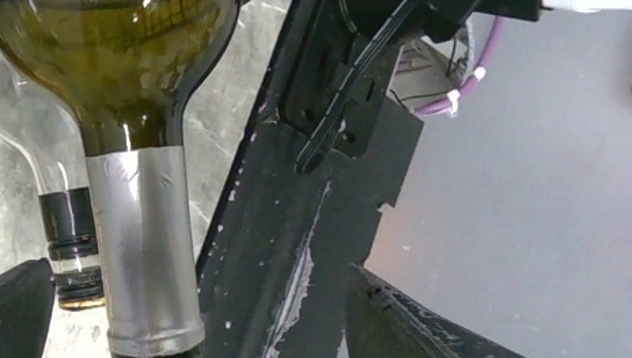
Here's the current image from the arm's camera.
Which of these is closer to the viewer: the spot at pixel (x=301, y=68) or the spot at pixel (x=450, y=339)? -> The spot at pixel (x=450, y=339) is closest.
